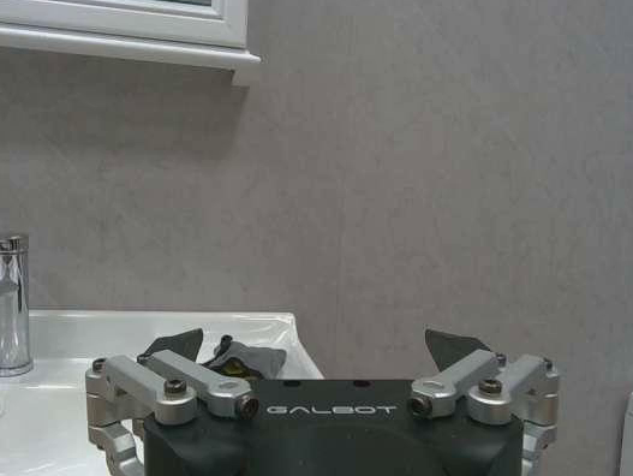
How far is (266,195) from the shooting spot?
0.750 meters

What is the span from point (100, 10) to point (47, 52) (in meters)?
0.151

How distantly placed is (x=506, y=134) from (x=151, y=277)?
65.2cm

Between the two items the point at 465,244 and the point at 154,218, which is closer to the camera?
the point at 154,218

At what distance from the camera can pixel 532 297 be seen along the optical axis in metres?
0.873

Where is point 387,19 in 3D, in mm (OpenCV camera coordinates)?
(117, -362, 774)

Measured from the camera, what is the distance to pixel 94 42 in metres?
0.564

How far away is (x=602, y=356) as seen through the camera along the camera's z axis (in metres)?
0.912

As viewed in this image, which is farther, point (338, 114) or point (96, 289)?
point (338, 114)

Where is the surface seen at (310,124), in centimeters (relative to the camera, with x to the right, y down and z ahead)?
(-1.1, -18.4, 75.8)

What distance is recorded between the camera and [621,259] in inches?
35.68

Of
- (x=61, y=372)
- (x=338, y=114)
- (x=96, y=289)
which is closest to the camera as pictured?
(x=61, y=372)

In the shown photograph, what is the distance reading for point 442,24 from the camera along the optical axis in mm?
797

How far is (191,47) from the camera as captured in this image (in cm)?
59.7

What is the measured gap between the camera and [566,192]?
2.865 feet

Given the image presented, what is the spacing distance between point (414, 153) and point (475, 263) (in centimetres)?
22.5

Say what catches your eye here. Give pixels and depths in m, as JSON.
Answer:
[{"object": "towel", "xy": [233, 357], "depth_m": 0.570}]

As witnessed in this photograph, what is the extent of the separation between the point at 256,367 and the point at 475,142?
540 millimetres
